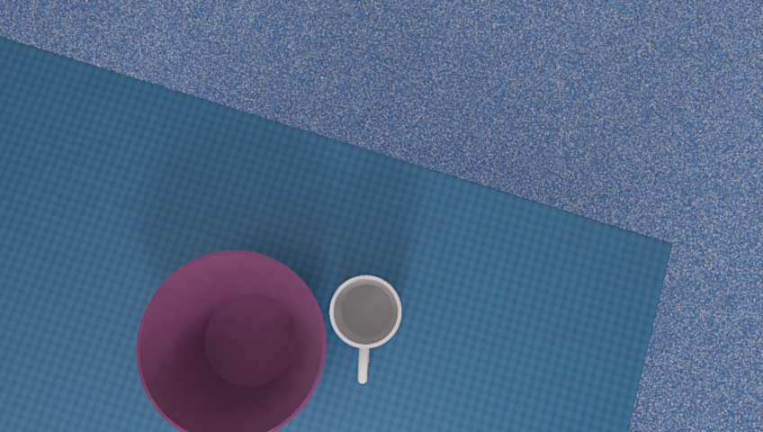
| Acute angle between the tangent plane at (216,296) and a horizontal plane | 64° |
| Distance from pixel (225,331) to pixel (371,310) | 179 mm |
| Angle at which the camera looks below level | 81° |
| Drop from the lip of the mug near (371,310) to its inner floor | 83 mm |
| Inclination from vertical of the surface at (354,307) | 90° |
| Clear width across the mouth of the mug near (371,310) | 70 mm |
